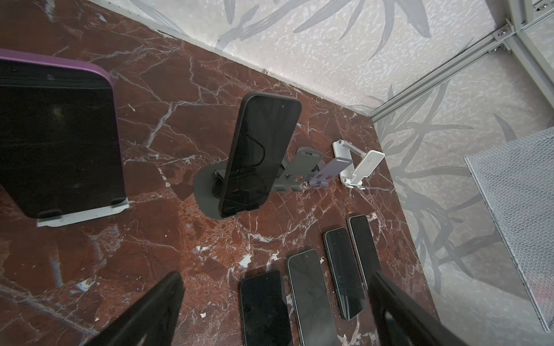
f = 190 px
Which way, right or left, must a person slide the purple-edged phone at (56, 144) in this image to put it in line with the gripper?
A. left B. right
B.
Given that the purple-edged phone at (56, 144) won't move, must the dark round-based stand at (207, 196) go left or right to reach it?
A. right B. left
B.
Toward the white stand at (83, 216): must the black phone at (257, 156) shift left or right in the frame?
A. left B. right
A.
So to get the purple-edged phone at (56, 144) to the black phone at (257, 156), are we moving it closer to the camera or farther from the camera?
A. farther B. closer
A.
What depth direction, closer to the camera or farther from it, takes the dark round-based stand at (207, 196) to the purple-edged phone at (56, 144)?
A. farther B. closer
B.
